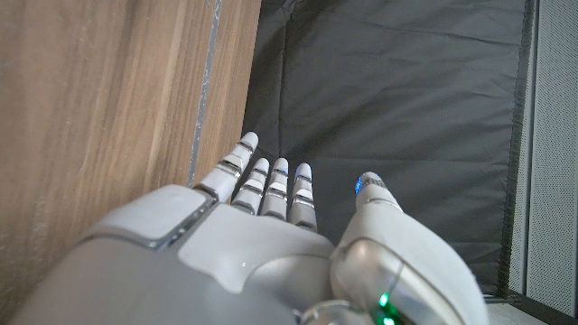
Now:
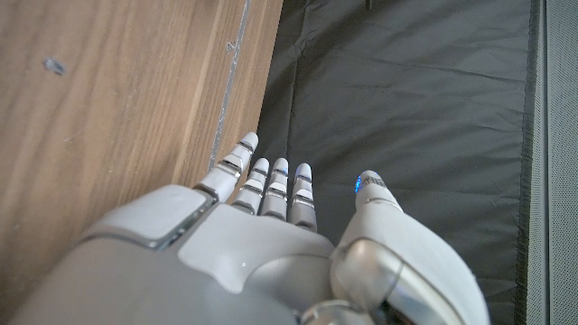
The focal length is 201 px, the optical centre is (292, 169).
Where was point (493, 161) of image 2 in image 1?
[485, 128]
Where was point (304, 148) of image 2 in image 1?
[297, 121]
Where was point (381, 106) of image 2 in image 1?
[375, 74]
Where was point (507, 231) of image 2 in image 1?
[495, 196]
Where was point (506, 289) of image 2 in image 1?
[492, 251]
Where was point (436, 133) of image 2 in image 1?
[430, 101]
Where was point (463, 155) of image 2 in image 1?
[456, 123]
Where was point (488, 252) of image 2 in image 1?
[476, 217]
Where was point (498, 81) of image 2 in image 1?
[494, 45]
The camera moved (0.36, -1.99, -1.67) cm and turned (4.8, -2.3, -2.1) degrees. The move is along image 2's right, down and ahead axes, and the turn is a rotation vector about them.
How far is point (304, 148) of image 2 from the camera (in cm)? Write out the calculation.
In image 1: (297, 121)
Lens distortion: small
Without the rotation = (297, 121) rotated by (-4.8, 2.3, 2.1) degrees = (306, 139)
Disparity in y = 139 - 148 = -9 px, too small to triangulate
Depth ~ 59.4 cm
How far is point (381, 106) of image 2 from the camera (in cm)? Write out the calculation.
In image 1: (375, 74)
Lens distortion: small, but non-square pixels can throw off triangulation
Depth ~ 61.4 cm
